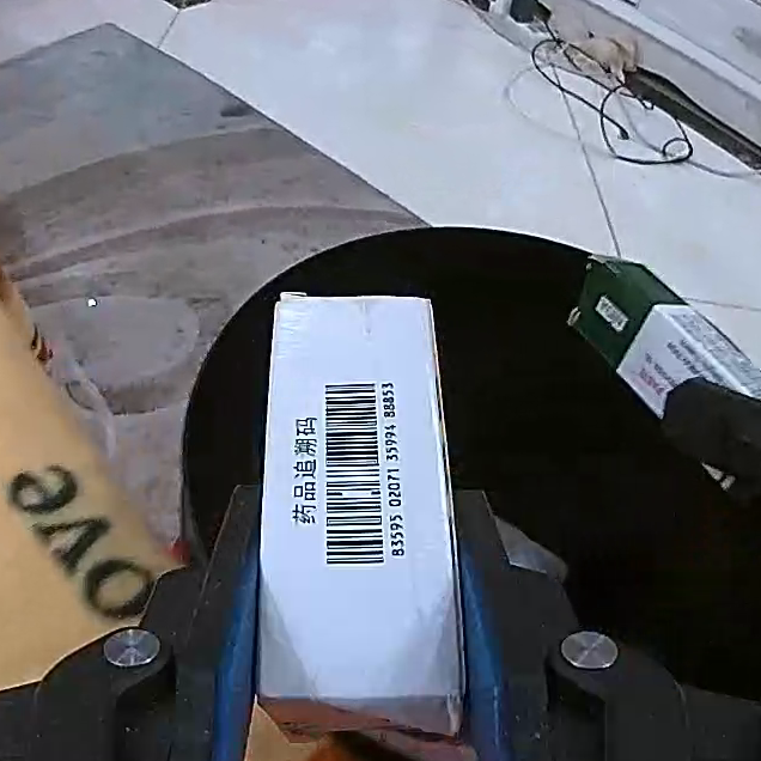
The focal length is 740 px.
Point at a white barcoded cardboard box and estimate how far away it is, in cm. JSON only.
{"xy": [357, 489], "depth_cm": 10.9}
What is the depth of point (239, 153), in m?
1.102
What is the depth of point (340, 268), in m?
0.257
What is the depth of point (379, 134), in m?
1.186
